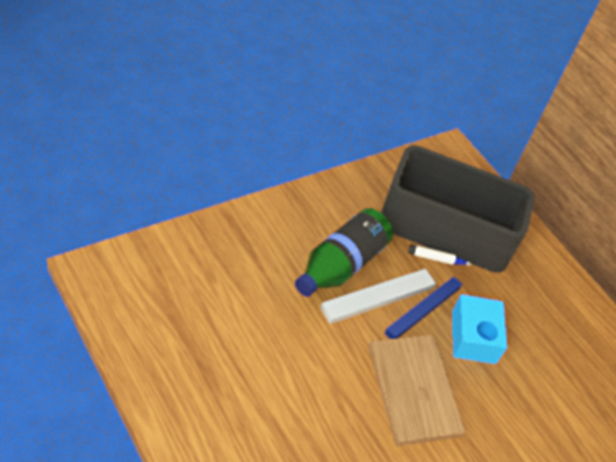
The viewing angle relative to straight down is 41 degrees.
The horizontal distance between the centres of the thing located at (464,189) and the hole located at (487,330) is 0.221 meters.
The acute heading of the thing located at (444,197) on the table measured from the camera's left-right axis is 20 degrees.
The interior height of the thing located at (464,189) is 0.081 meters.
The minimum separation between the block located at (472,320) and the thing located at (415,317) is 0.019 meters.
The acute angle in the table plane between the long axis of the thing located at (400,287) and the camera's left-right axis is 26 degrees.
